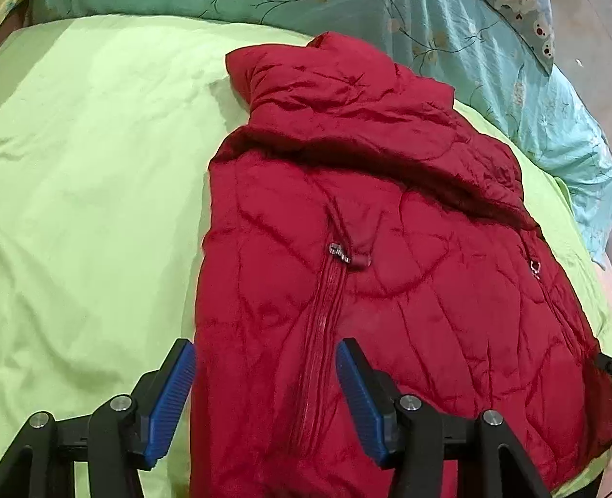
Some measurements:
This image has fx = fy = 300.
**Is it the surface at (216, 495) or the surface at (457, 193) that's farther from the camera?**
The surface at (457, 193).

**What is the true 3D distance from the surface at (142, 310) to the surface at (457, 193)? Round it.**
About 32 centimetres.

**Report the depth value at the surface at (142, 310). Round it.**
About 16 centimetres.

**Estimate the camera's range to the surface at (470, 361). Round it.**
About 20 centimetres.

**At what distance from the camera does the surface at (399, 263) appear? Round it.**
About 21 centimetres.

